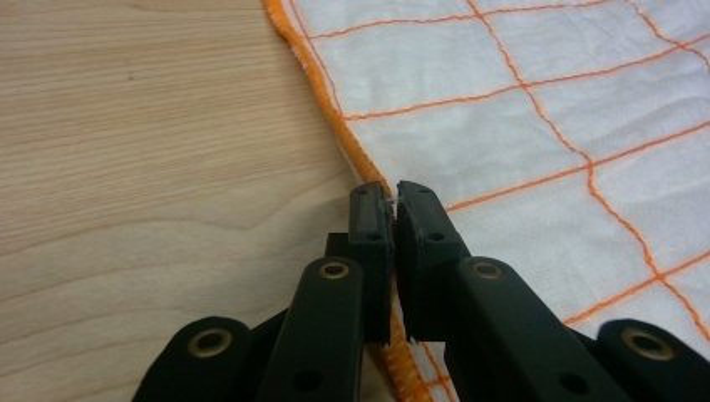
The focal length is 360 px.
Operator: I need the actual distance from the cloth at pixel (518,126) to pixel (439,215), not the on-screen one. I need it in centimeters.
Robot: 8.0
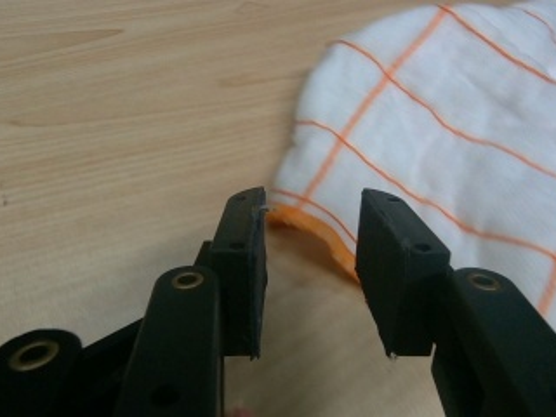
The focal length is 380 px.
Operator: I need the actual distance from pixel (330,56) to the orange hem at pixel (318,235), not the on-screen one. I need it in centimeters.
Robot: 9.7
